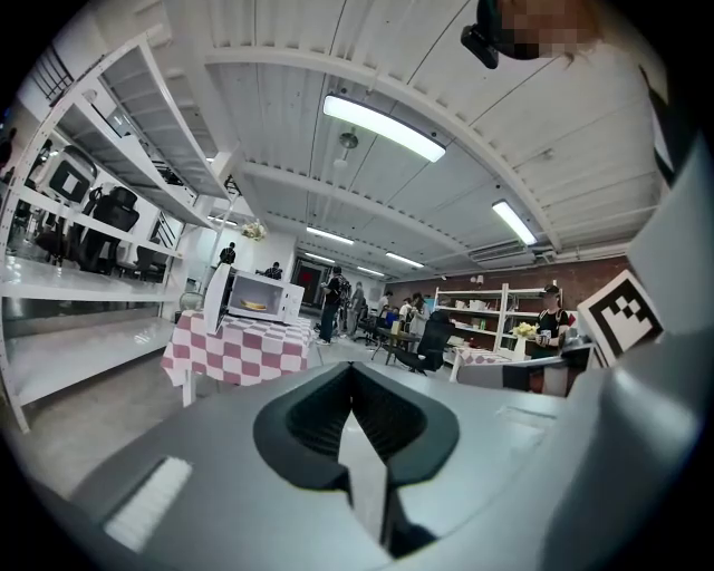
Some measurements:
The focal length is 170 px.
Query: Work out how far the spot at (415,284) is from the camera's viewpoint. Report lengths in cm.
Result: About 502 cm.
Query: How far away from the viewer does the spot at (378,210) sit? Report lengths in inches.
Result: About 117 in.
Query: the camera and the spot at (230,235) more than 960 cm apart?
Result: No.
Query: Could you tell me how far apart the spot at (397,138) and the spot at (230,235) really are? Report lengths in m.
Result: About 4.72 m.
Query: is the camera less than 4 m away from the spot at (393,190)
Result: Yes.
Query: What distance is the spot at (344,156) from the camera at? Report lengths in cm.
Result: About 176 cm.
